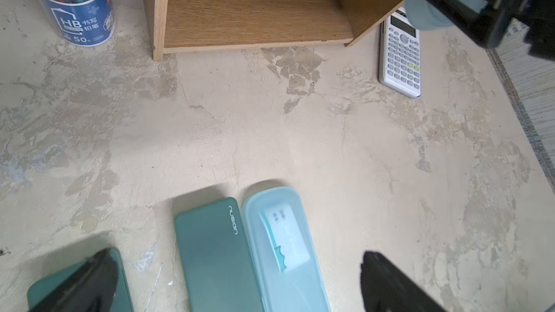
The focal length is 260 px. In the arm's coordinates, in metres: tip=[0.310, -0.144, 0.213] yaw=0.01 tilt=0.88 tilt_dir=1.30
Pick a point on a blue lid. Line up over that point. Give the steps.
Blue lid: pixel (274, 218)
Going straight down, the gripper lands at: (183, 239)
Error right in the picture ~ 0.100 m
Error up in the picture ~ 0.019 m
Picture right, in the arm's axes = (cos(yaw), sin(yaw)) = (cos(0.01), sin(0.01)) = (1.000, 0.010)
Picture up, in the arm's axes = (-sin(yaw), cos(yaw)) = (-0.010, 1.000)
Move = error right * picture right + error up * picture up = 0.100 * (1.000, 0.010) + 0.019 * (-0.010, 1.000) = (0.100, 0.020) m
Target = tip + move = (0.310, -0.144) + (0.100, 0.020) = (0.410, -0.124) m
Length of the move = sqrt(0.100**2 + 0.020**2) = 0.102 m
Lined up before moving (within 0.02 m)? 0.102 >= 0.02, so no
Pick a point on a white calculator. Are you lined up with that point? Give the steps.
White calculator: pixel (399, 73)
Going straight down, the gripper lands at: (183, 239)
Error right in the picture ~ 0.338 m
Error up in the picture ~ 0.233 m
Picture right, in the arm's axes = (cos(yaw), sin(yaw)) = (cos(0.01), sin(0.01)) = (1.000, 0.010)
Picture up, in the arm's axes = (-sin(yaw), cos(yaw)) = (-0.010, 1.000)
Move = error right * picture right + error up * picture up = 0.338 * (1.000, 0.010) + 0.233 * (-0.010, 1.000) = (0.336, 0.236) m
Target = tip + move = (0.310, -0.144) + (0.336, 0.236) = (0.646, 0.092) m
Length of the move = sqrt(0.336**2 + 0.236**2) = 0.411 m
Lined up (within 0.02 m)? 0.411 >= 0.02, so no
